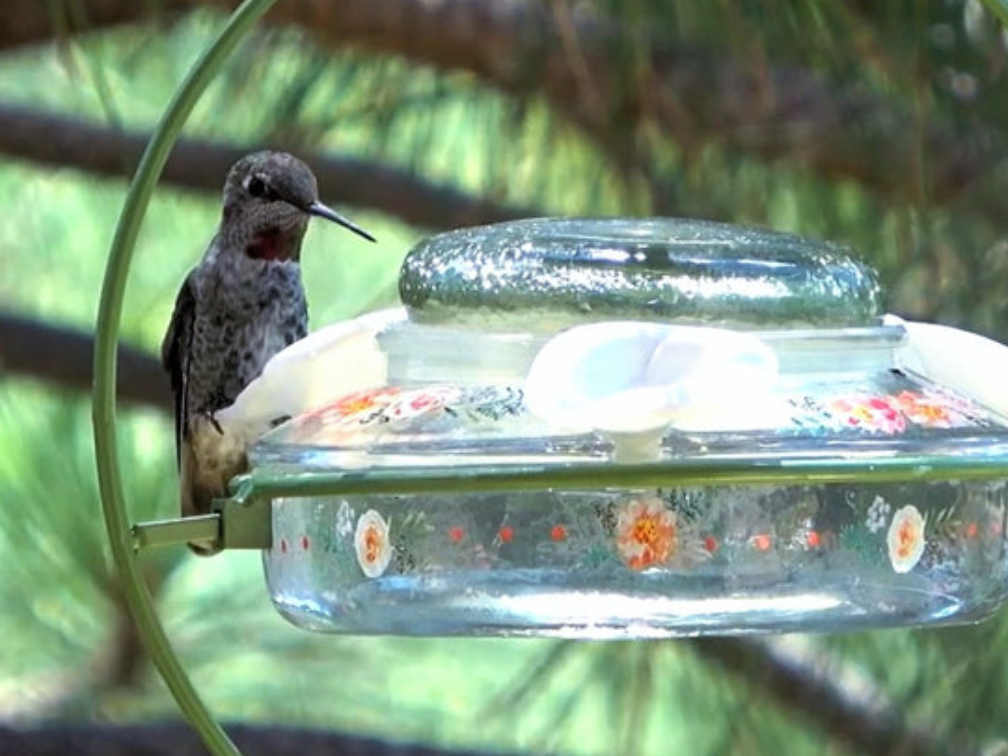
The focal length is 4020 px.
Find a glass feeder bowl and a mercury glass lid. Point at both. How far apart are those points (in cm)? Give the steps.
Glass feeder bowl: pixel (621, 483), depth ≈ 72.1 cm
Mercury glass lid: pixel (636, 274), depth ≈ 80.2 cm
Difference across the image ≈ 3.9 cm
Depth difference = 80.2 − 72.1 = 8.1 cm
Total distance = √(difference across the image² + depth difference²) = √(3.9² + 8.1²) = 9.0 cm
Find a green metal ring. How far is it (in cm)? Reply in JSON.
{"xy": [110, 447], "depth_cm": 76.8}
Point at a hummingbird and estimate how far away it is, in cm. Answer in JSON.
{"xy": [237, 313], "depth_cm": 93.7}
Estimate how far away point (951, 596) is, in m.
0.807
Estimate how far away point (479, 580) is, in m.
0.782
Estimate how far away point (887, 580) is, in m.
0.794
